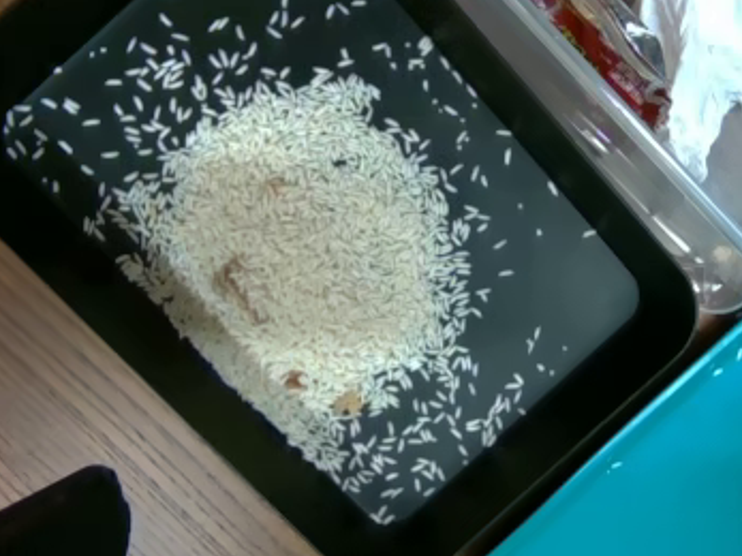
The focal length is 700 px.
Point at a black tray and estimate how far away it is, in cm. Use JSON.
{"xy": [58, 22], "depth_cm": 27.2}
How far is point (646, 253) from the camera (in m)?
0.302
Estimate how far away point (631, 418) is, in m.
0.326
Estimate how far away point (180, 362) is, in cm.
30.4
